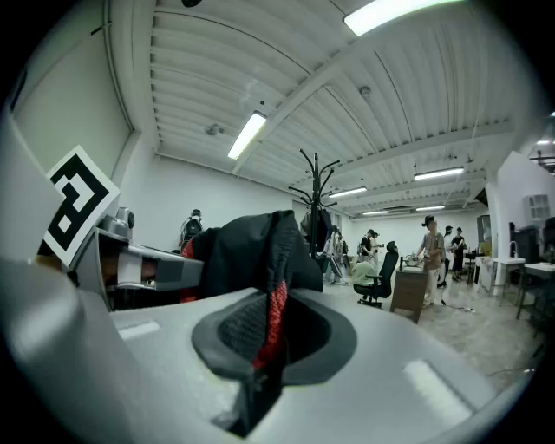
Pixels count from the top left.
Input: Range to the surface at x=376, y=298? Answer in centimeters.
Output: That's 156.5 cm.
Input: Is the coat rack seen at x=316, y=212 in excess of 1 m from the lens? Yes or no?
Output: no
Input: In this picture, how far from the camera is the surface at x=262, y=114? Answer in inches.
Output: 53.3 in from the camera.
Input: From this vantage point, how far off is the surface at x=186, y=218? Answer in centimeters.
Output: The depth is 267.4 cm.
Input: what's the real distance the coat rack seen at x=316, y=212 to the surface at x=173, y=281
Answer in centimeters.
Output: Roughly 81.0 cm in a straight line.
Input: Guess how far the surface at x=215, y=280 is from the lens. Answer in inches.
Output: 4.3 in from the camera.
